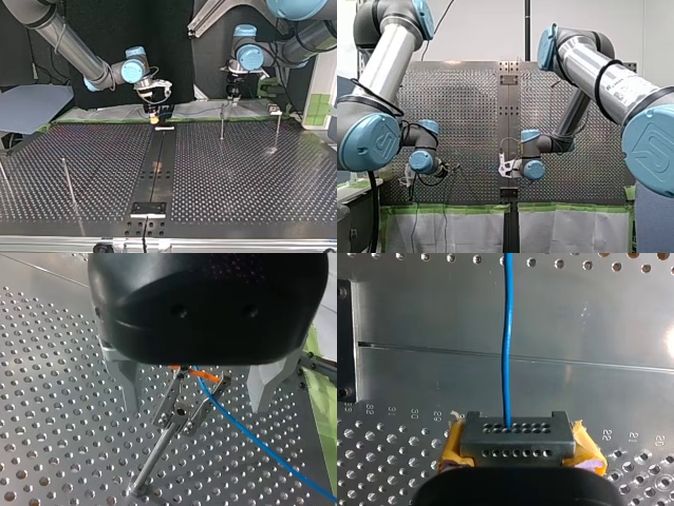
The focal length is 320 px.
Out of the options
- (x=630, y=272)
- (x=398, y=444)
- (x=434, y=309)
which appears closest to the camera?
(x=630, y=272)

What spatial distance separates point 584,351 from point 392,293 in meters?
0.156

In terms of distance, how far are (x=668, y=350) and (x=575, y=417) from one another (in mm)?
84

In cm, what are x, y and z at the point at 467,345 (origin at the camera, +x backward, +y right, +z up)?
(-25.2, -3.0, 2.7)

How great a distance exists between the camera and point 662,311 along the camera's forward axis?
0.743 feet

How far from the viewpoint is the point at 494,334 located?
247 millimetres

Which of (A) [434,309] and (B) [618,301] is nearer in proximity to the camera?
(B) [618,301]

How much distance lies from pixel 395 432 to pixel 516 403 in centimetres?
11.0

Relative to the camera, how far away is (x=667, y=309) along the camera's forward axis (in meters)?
0.226

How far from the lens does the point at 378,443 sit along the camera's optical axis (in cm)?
28.1

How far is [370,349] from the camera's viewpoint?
0.870 ft

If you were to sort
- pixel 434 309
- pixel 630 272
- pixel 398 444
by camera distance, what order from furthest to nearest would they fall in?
1. pixel 398 444
2. pixel 434 309
3. pixel 630 272

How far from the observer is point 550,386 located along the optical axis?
0.249 m

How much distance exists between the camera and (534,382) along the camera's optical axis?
25.0 cm

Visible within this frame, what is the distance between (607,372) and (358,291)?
0.672ft

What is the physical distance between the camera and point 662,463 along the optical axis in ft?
0.813

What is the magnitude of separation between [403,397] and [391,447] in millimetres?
48

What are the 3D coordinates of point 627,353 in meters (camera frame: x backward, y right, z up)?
(-0.236, 0.091, 0.019)

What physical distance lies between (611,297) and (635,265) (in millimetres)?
26

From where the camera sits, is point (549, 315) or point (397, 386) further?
point (397, 386)

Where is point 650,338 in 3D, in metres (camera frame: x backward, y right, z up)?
(-0.231, 0.106, 0.030)

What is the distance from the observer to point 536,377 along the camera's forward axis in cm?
24.9

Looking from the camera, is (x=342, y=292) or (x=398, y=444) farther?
(x=398, y=444)
